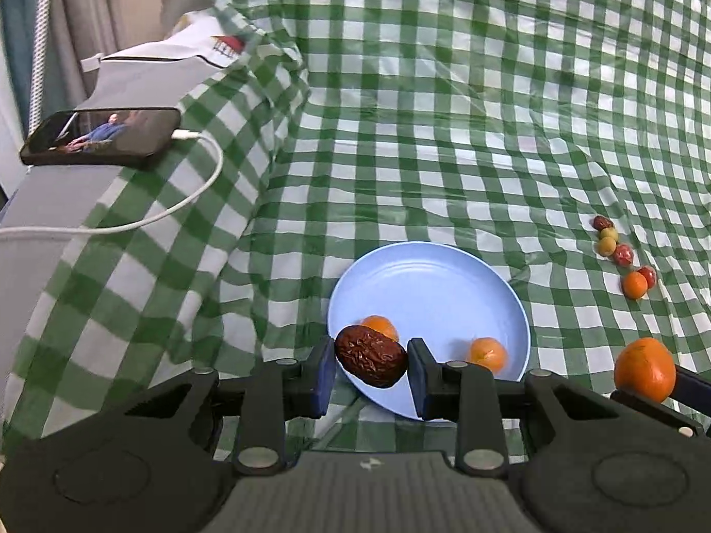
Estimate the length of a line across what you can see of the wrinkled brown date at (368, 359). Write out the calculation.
True size ≈ 1.9 cm
Edge pixels: (358, 378), (382, 333)
Size in pixels = √((382 - 358)² + (378 - 333)²) = 51 px
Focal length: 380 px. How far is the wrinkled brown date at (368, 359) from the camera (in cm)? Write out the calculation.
Distance from the camera = focal length × true size / size in pixels = 380 × 1.9 / 51 = 14.2 cm
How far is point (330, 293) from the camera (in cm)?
38.9
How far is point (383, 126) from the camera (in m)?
0.608
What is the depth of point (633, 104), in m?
0.598
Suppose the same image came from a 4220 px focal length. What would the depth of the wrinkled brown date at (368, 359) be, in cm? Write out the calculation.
Distance from the camera = focal length × true size / size in pixels = 4220 × 1.9 / 51 = 157.2 cm
